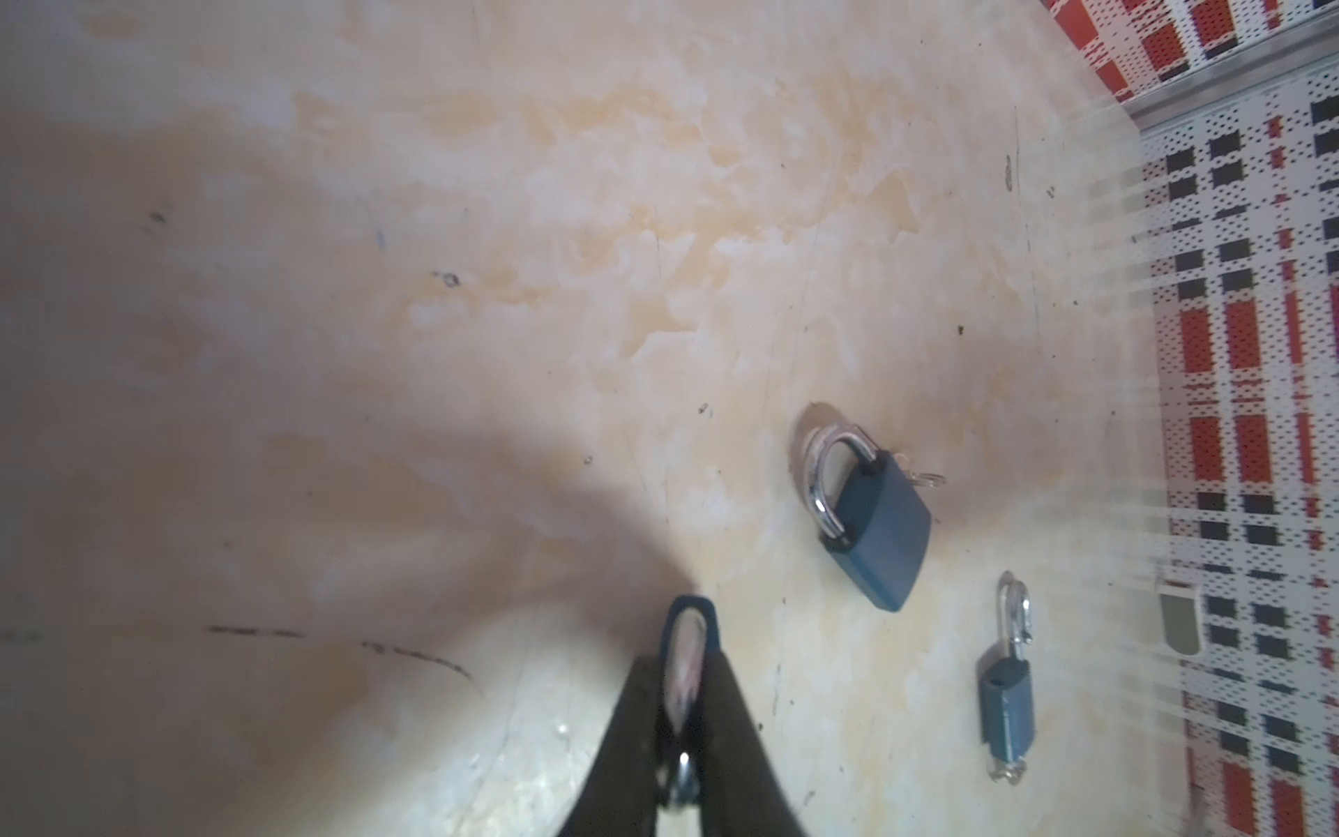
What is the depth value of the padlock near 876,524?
170 millimetres.
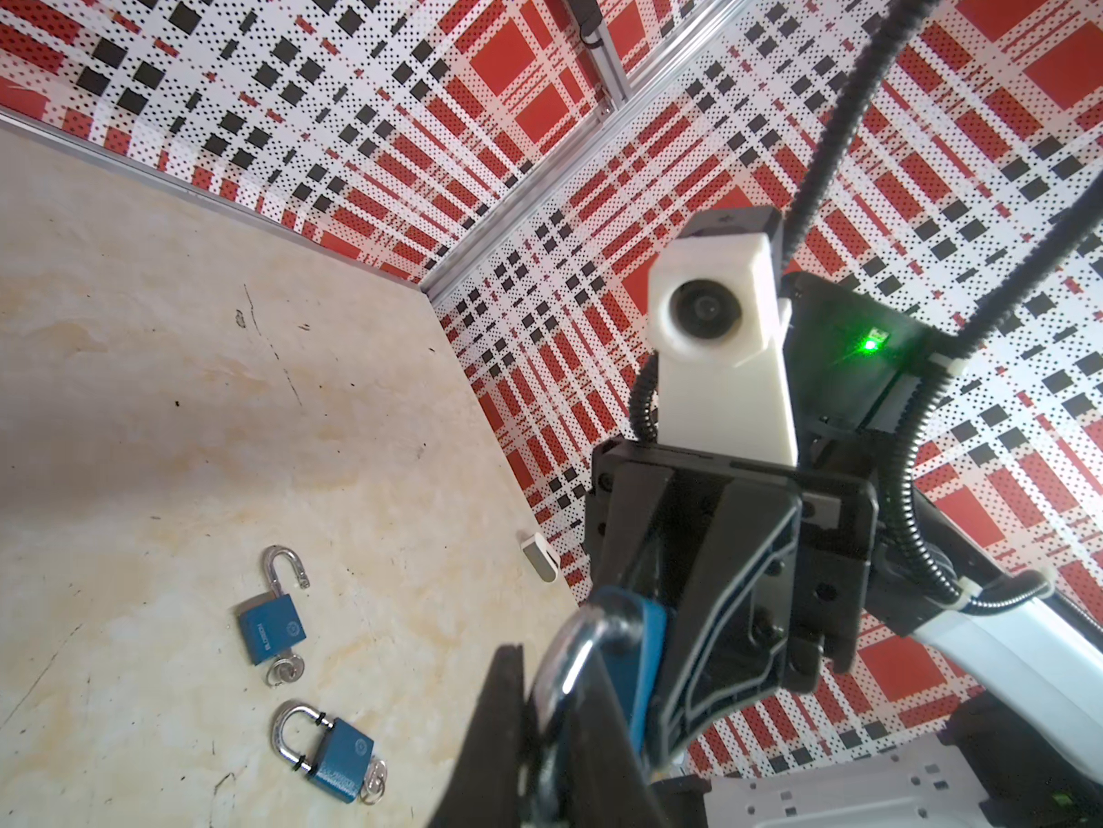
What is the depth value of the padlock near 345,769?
320 millimetres.
